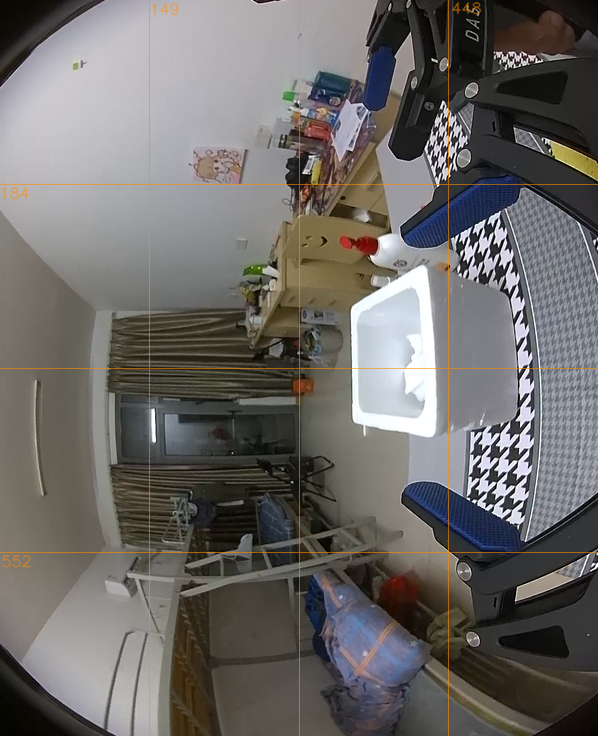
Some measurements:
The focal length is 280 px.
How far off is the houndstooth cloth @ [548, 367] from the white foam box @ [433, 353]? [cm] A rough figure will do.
17 centimeters

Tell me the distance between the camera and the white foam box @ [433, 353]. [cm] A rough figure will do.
24 centimeters

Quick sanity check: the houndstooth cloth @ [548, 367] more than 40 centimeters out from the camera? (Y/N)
N

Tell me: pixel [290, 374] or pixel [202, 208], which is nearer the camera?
pixel [202, 208]

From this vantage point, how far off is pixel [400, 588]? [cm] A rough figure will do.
123 centimeters

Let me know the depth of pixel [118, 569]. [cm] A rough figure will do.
235 centimeters

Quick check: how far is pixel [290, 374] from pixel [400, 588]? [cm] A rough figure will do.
292 centimeters

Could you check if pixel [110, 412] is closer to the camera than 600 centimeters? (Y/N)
Y

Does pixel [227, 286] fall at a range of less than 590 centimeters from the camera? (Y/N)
Y

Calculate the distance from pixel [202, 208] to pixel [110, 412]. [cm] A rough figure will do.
303 centimeters

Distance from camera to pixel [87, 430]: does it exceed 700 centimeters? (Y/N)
N

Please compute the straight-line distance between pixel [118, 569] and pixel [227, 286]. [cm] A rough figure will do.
380 centimeters

